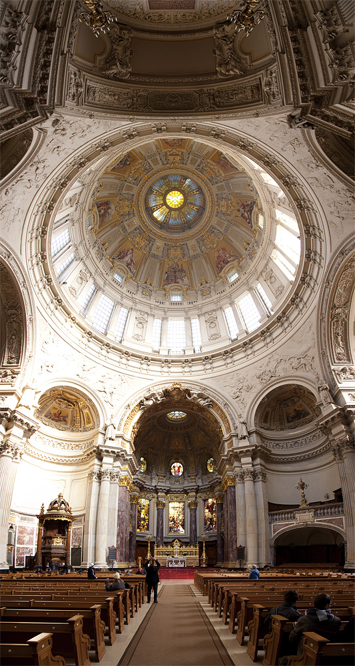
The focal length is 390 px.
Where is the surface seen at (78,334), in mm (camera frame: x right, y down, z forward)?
(-6948, 117, 27781)

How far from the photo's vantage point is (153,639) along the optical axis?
7.04 meters

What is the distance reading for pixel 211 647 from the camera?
6.50 m

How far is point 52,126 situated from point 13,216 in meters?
7.42

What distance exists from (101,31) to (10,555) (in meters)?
23.3

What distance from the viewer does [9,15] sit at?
843cm

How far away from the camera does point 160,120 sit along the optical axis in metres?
14.0

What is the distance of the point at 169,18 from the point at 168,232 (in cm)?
2453

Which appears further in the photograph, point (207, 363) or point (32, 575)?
point (207, 363)

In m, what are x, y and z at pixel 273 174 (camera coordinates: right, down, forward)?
(4.69, -7.73, 19.27)

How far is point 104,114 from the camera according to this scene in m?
12.1

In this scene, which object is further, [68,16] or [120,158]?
[120,158]

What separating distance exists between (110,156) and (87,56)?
15646 mm

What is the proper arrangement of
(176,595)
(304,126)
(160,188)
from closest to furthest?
(304,126) → (176,595) → (160,188)

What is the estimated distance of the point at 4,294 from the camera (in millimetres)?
21422

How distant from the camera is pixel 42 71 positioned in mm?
9984

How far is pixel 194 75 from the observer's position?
11.5 m

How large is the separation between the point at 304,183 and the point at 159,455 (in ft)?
90.8

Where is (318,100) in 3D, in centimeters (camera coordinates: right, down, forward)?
(366, -604, 1023)

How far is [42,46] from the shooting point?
9.73 m

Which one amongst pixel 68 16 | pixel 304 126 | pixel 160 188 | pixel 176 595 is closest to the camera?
pixel 68 16

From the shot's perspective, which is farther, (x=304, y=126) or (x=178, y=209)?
(x=178, y=209)

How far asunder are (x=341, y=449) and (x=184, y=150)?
2399 cm
